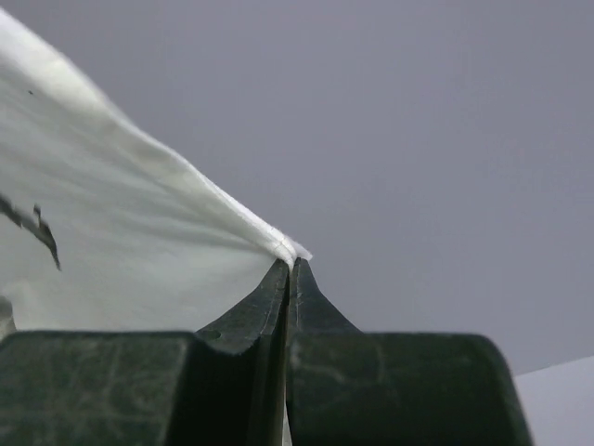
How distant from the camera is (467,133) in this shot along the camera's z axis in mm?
304

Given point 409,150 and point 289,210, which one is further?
point 289,210

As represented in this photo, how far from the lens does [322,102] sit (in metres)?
0.353

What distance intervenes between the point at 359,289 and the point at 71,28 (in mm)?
483

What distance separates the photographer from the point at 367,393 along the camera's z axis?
0.101 feet

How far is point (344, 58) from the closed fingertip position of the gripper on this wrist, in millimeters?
232

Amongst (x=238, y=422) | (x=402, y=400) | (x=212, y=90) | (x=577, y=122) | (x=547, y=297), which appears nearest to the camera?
(x=402, y=400)

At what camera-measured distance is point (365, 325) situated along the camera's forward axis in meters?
0.543

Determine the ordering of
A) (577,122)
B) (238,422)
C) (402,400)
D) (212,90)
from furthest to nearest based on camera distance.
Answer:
(212,90)
(577,122)
(238,422)
(402,400)

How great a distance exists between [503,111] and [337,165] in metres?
0.164

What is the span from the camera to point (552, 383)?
1.279ft

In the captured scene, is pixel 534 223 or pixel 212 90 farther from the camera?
pixel 212 90

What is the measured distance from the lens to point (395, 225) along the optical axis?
1.321 feet

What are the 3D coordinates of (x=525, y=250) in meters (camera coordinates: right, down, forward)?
(0.210, 0.028, 0.343)

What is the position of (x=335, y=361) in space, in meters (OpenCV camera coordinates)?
(0.003, 0.013, 0.033)

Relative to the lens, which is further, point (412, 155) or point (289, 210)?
point (289, 210)

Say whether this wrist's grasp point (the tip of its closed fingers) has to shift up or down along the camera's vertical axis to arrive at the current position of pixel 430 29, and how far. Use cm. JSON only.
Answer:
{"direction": "up", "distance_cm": 16.1}

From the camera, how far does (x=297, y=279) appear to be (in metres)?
0.116

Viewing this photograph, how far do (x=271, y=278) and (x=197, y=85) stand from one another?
356 millimetres

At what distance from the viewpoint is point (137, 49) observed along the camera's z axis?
0.416 meters

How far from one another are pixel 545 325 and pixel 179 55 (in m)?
0.489

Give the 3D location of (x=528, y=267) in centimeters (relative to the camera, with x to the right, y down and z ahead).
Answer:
(21.9, 4.5, 35.3)

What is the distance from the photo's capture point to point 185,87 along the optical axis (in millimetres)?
421

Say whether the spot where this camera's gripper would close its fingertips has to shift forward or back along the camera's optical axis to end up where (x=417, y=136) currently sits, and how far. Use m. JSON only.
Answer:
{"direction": "forward", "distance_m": 0.178}

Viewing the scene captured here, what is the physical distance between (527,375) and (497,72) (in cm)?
35.4

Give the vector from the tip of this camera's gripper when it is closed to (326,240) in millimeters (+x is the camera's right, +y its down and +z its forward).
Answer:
(34, 6, 324)

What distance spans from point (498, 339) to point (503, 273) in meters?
0.108
